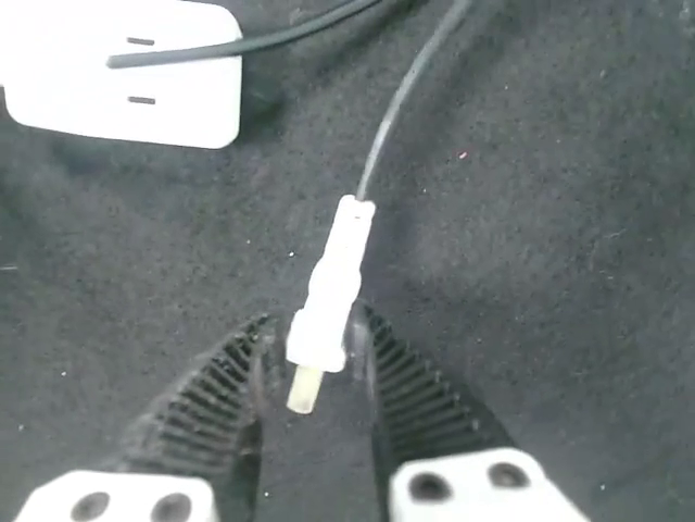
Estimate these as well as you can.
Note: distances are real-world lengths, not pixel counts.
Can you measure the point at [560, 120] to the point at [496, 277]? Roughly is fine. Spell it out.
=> Forty-seven millimetres
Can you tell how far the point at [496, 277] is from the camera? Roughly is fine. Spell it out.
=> One hundred forty-eight millimetres
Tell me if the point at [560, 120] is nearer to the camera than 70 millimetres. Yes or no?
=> No
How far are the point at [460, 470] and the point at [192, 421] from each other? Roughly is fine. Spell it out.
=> Forty-eight millimetres
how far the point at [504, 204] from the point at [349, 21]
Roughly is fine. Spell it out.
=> Sixty-five millimetres
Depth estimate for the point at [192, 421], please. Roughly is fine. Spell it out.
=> Ninety-one millimetres
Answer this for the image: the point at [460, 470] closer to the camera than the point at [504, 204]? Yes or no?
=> Yes
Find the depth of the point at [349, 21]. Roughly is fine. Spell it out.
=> One hundred twenty-five millimetres
